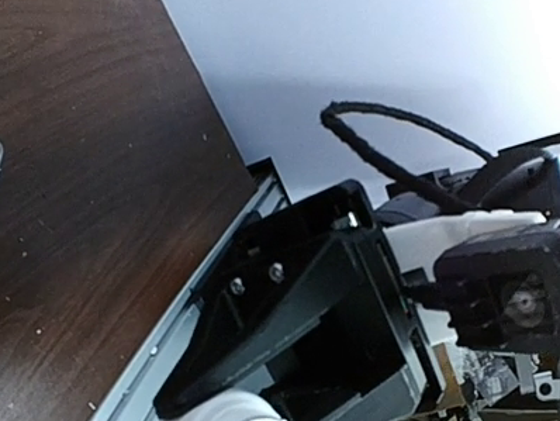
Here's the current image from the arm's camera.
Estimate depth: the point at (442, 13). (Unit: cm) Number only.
56.1
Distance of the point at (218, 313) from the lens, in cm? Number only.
17.1
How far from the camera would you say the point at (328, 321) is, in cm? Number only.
17.5
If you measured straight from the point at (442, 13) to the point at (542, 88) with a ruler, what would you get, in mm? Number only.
166
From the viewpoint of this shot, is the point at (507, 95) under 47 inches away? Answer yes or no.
Yes.
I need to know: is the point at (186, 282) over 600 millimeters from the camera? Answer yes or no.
No.
